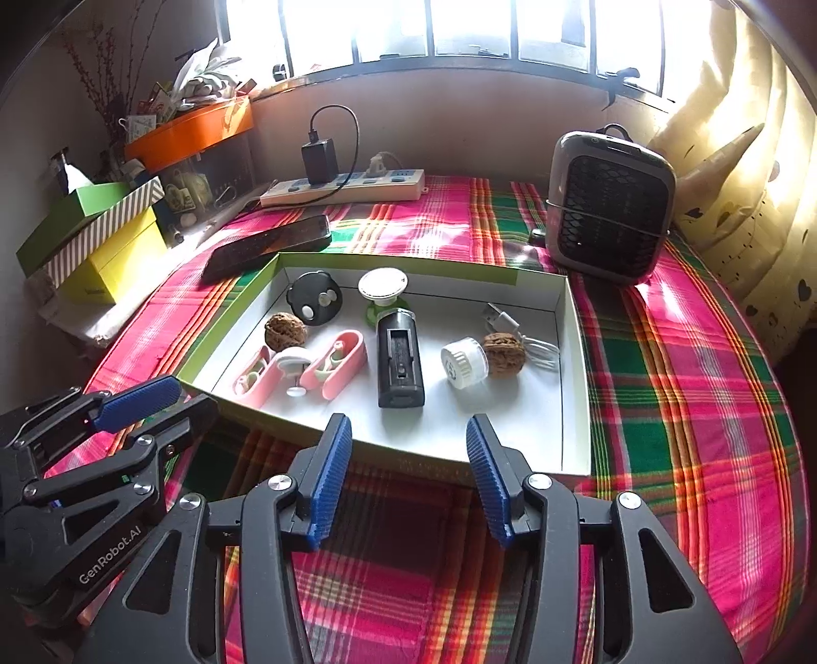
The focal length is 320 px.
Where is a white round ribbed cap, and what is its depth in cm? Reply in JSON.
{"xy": [463, 358], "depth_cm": 17.4}
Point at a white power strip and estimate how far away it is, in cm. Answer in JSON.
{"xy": [407, 183], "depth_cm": 38.6}
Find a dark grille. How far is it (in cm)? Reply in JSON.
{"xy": [617, 192], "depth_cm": 19.4}
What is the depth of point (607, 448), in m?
0.153
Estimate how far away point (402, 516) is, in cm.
14.3
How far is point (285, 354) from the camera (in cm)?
18.7
